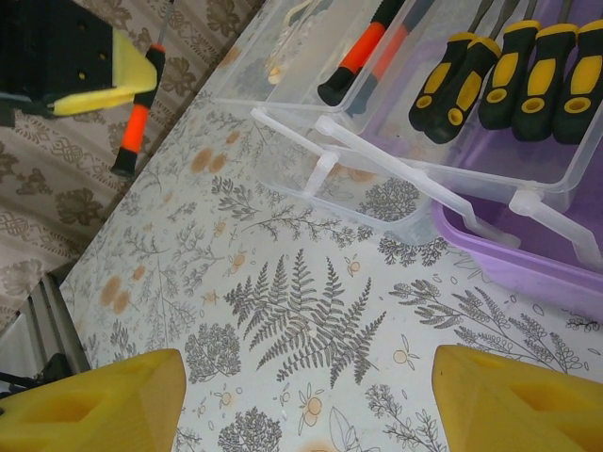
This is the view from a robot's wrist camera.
| farther one between the spot at pixel (162, 153) and the spot at pixel (284, 20) | The spot at pixel (162, 153). |
| camera range to the spot at pixel (414, 299) | 23.8 cm. |
| the spot at pixel (445, 158) distance from viewpoint | 18.3 cm. |
| camera range to the spot at pixel (529, 57) | 17.2 cm. |
